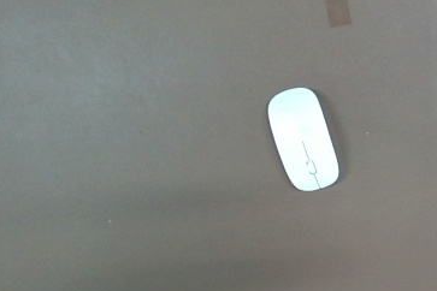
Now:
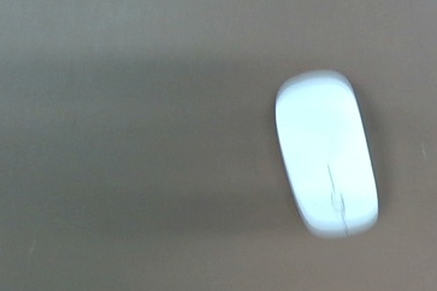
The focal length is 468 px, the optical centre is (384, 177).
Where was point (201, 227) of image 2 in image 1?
[221, 196]
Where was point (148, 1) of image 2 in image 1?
[189, 50]
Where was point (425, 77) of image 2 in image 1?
[361, 83]
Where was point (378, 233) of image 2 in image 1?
[341, 189]
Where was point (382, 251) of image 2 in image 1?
[345, 207]
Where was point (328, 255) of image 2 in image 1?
[308, 212]
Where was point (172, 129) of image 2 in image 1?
[203, 128]
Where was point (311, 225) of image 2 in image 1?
[295, 189]
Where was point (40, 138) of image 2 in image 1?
[119, 141]
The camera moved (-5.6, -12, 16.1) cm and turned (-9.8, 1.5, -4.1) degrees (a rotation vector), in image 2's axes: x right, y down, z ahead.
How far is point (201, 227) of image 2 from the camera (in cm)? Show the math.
Same point in image 1: (221, 196)
Lens distortion: small
With the camera's turn undone = (221, 196) rotated by (9.8, -1.5, 4.1) degrees = (207, 103)
Parallax in y = 103 - 227 = -124 px
Pixels from centre = 103 - 177 = -74 px
Depth = (focal length * move down - pixels from centre * move ahead) / parallax = (468 * (-12) - (-74) * 16.1) / (-124) = (-5616 - (-1191.4)) / (-124) = -4424.6 / (-124) = 35.7 cm
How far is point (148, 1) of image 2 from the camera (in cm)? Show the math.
Same point in image 1: (189, 50)
Lens distortion: small
With the camera's turn undone = (189, 50) rotated by (9.8, -1.5, 4.1) degrees = (174, -59)
Parallax in y = -59 - 1 = -60 px
Pixels from centre = -59 - 177 = -236 px
Depth = (focal length * move down - pixels from centre * move ahead) / parallax = (468 * (-12) - (-236) * 16.1) / (-60) = (-5616 - (-3799.6)) / (-60) = -1816.4 / (-60) = 30.3 cm
